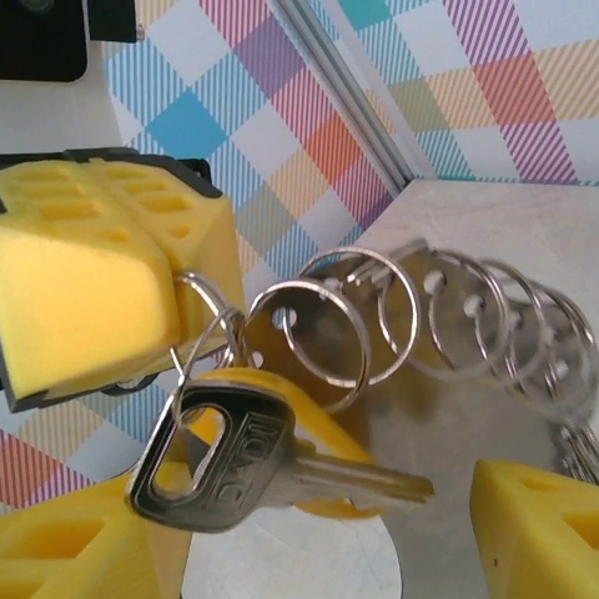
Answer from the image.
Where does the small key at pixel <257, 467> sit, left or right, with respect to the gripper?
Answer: left
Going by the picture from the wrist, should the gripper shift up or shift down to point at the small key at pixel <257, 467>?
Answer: up
